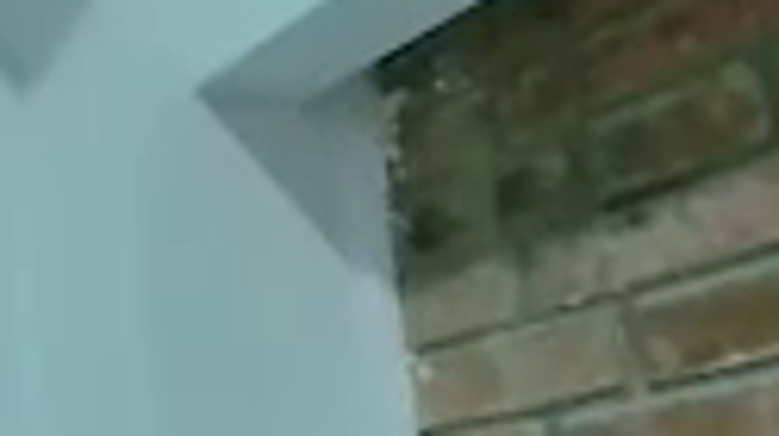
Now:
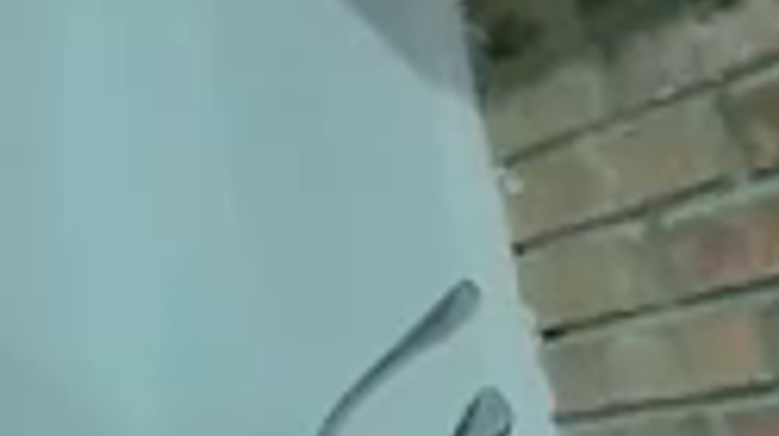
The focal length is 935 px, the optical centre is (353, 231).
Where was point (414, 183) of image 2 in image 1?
[329, 368]
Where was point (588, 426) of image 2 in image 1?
out of view
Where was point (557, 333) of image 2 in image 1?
out of view
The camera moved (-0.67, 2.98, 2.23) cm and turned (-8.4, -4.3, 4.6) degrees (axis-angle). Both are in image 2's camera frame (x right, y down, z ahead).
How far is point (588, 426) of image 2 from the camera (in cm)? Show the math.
Same point in image 1: out of view, so can't triangulate
Depth by eye ≈ 60.5 cm
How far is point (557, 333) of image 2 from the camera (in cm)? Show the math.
Same point in image 1: out of view, so can't triangulate
Depth by eye ≈ 62.3 cm
